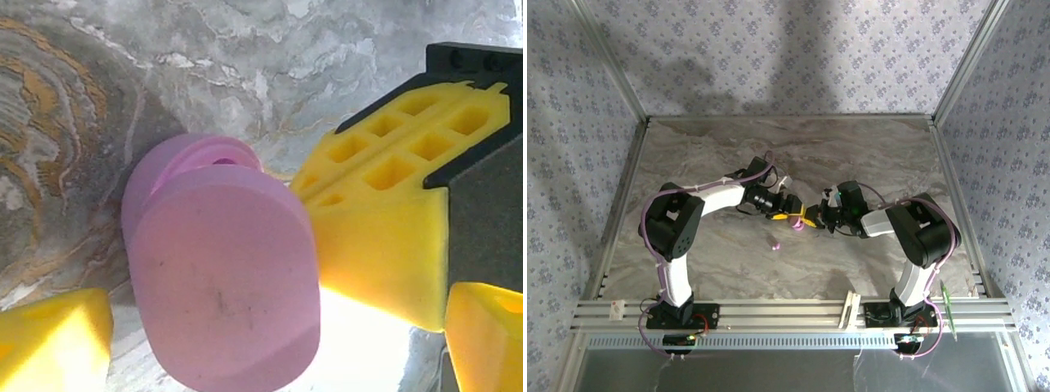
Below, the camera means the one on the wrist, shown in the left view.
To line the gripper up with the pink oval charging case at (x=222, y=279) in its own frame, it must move 3 mm up.
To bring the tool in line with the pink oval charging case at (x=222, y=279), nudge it left.
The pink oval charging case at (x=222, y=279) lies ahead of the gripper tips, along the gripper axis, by 5 mm.
